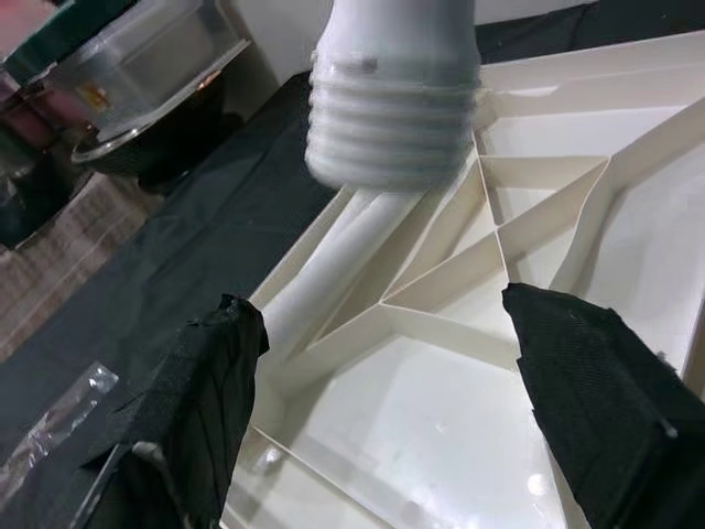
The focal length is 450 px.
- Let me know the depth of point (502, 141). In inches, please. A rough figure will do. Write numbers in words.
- Sixteen inches.
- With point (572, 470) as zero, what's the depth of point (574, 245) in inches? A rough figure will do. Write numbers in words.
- Eight inches.
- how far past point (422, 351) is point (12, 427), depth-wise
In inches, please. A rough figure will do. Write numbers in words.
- Seven inches.
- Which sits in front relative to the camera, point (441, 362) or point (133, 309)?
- Point (441, 362).
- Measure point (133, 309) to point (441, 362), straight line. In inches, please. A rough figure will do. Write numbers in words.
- Sixteen inches.
